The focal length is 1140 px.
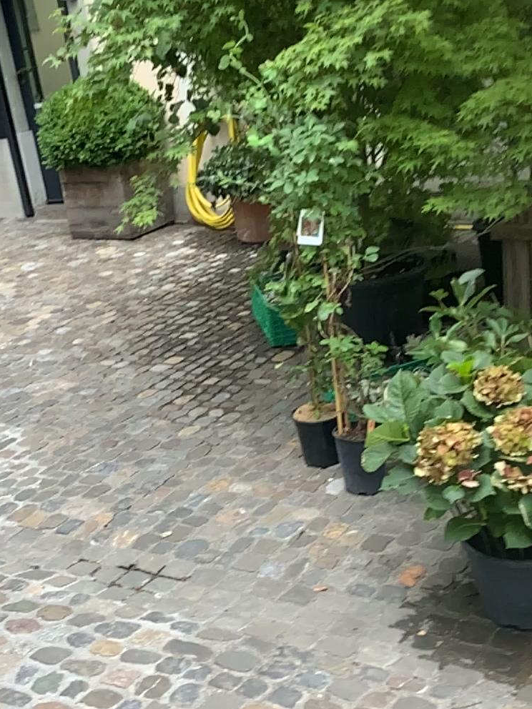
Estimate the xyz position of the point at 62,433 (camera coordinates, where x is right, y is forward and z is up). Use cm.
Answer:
(-85, 476, -33)

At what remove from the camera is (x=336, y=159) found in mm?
3715

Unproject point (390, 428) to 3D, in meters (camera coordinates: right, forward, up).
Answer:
(0.31, 2.89, -0.19)

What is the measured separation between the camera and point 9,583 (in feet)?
11.6

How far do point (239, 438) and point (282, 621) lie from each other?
142cm

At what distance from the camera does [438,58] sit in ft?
12.3

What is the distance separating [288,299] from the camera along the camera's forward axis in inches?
162

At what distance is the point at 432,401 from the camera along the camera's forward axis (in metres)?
2.96

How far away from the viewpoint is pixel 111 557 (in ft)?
11.9

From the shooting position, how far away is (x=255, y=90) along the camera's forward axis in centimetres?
392

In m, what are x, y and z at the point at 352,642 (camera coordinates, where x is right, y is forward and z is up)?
(0.23, 2.99, -0.76)

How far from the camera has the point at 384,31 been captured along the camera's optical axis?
373 centimetres

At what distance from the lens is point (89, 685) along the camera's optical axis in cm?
291
